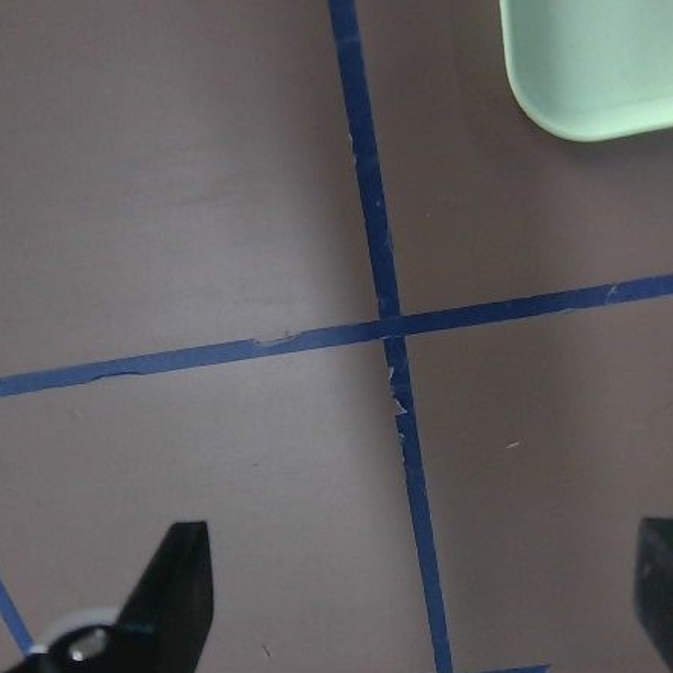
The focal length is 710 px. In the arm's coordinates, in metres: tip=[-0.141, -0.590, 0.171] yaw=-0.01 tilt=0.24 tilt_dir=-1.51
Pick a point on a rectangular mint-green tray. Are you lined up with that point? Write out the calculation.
Rectangular mint-green tray: pixel (599, 69)
Where the gripper would land: (397, 282)
Offset right in the picture ≈ 0.079 m
Offset up in the picture ≈ 0.087 m
Picture right, in the arm's axes = (cos(yaw), sin(yaw)) = (cos(-0.01), sin(-0.01)) = (1.000, -0.010)
Picture up, in the arm's axes = (-sin(yaw), cos(yaw)) = (0.010, 1.000)
Move = offset right × picture right + offset up × picture up = 0.079 × (1.000, -0.010) + 0.087 × (0.010, 1.000) = (0.080, 0.086) m
Target = tip + move = (-0.141, -0.590) + (0.080, 0.086) = (-0.061, -0.504) m
Length of the move = √(0.080² + 0.086²) = 0.117 m
Lined up (within 0.02 m)? 0.117 ≥ 0.02, so no
